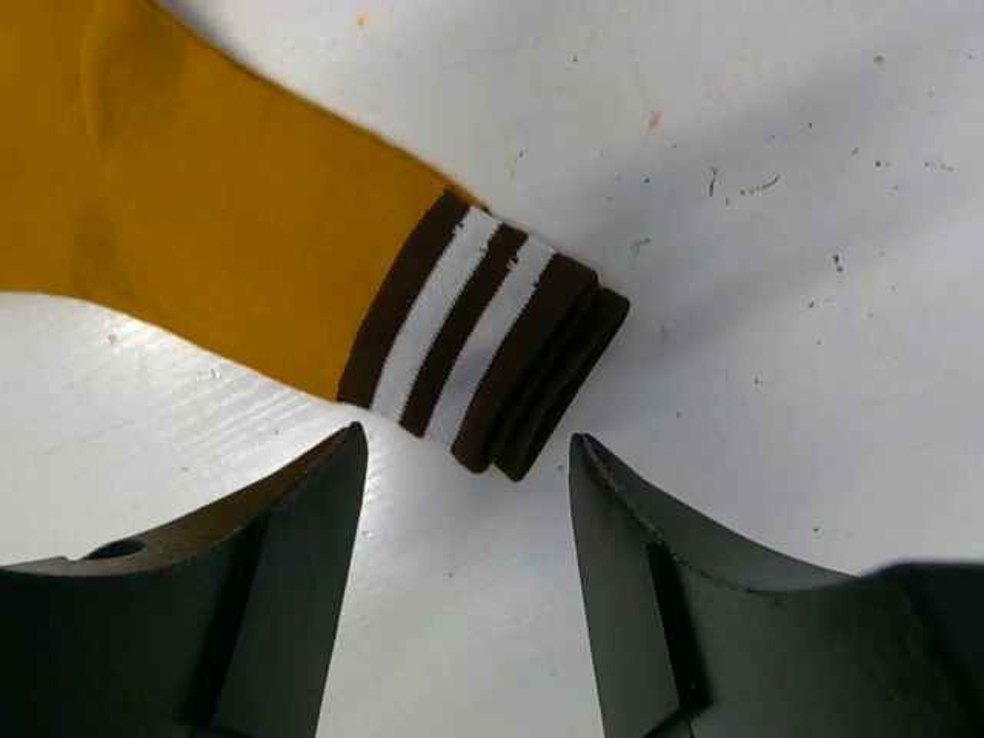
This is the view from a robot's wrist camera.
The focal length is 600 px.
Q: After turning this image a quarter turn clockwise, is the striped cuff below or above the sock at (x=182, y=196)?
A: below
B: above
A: A
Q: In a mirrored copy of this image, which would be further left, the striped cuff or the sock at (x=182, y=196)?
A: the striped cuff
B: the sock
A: A
